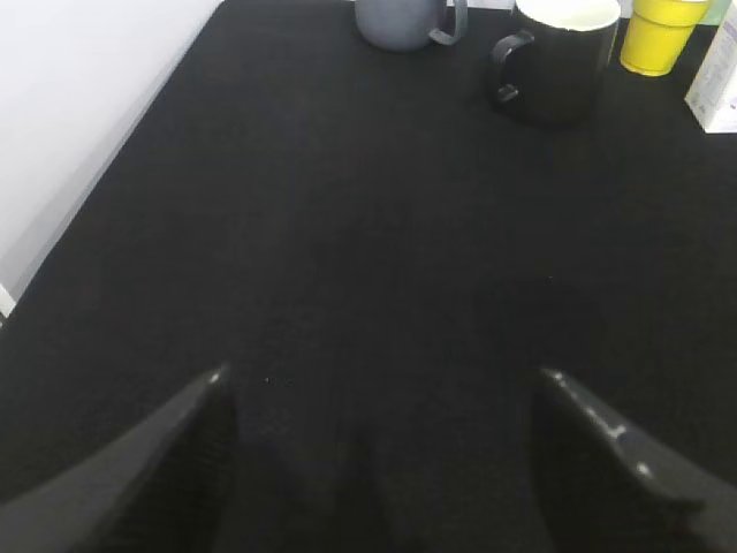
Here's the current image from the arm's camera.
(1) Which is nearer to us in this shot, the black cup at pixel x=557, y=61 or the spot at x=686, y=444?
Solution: The spot at x=686, y=444 sits closer.
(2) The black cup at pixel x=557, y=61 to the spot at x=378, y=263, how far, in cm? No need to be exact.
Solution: I'd say 22 centimetres.
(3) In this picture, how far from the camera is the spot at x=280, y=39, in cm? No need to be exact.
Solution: 57 centimetres from the camera.
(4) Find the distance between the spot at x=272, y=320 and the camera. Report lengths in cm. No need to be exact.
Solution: About 34 centimetres.
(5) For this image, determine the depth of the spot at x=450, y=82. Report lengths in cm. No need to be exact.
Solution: It's about 52 centimetres away.
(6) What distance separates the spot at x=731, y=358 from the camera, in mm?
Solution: Estimated at 325 millimetres.
